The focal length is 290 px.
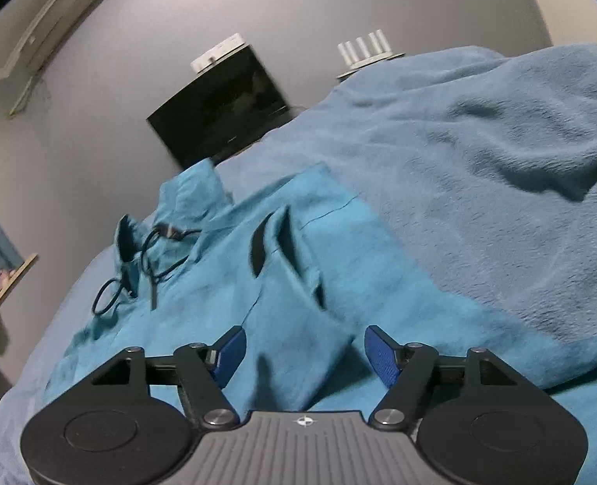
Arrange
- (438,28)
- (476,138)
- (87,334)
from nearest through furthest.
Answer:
1. (476,138)
2. (87,334)
3. (438,28)

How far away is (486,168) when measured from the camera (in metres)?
0.192

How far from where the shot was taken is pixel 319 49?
62.16 inches

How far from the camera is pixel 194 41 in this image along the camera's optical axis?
1563 millimetres

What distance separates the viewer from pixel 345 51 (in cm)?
157.3

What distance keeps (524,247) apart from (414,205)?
9.6 centimetres

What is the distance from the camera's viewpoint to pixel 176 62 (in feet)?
5.382

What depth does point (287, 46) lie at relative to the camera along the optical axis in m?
1.580

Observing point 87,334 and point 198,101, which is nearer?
point 87,334

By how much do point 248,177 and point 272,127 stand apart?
1332 mm

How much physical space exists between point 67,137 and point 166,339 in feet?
8.950

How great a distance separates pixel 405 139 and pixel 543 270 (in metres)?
0.232

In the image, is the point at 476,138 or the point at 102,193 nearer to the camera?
the point at 476,138

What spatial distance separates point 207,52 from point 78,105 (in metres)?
1.242

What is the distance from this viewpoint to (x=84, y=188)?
2141mm

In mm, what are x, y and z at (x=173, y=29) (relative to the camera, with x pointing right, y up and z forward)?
(-867, 1511, 1503)

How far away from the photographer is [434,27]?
1.405 meters

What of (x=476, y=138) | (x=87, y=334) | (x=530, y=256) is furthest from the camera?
(x=87, y=334)

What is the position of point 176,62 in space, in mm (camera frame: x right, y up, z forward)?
(-852, 1275, 1641)

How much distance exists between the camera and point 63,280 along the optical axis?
6.009ft

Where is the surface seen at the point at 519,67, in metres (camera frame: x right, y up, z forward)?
(0.218, 0.182, 0.190)

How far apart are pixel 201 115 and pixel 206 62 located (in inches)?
16.76

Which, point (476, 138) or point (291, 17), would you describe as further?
point (291, 17)
